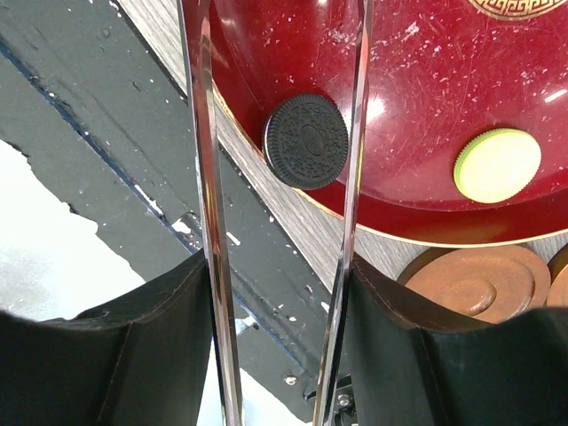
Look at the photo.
As far as I can tell, the green macaron at (497, 165) is 19.1 cm from the camera.
Between the dark sandwich cookie at (306, 140) and the green macaron at (497, 165), the distance is 11.0 cm.
Along the camera's viewing axis, the dark sandwich cookie at (306, 140) is 16.6 cm out.
The actual distance between the spot at (394, 174) and the spot at (322, 119) is close to 6.1 cm.
As for the spot at (398, 217) and the spot at (177, 59), the farther away is the spot at (398, 217).
Seen from the camera, the spot at (394, 174) lies at a depth of 20.2 cm.
